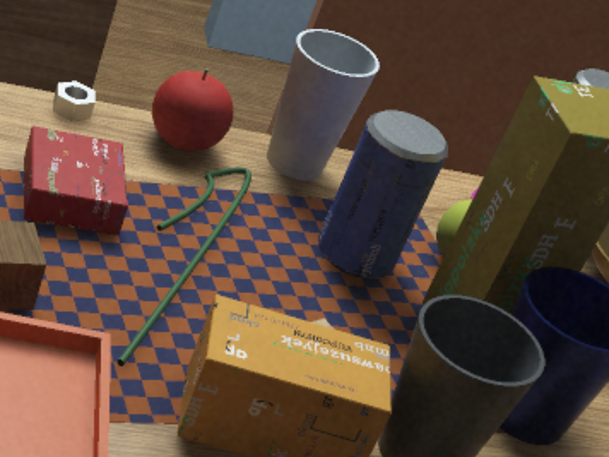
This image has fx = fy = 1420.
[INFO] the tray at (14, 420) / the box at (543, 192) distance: 391 millimetres
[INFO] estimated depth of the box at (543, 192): 994 millimetres
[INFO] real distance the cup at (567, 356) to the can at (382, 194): 196 millimetres
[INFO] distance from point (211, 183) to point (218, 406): 299 millimetres
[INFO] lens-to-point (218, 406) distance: 904 millimetres
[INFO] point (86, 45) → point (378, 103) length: 568 millimetres
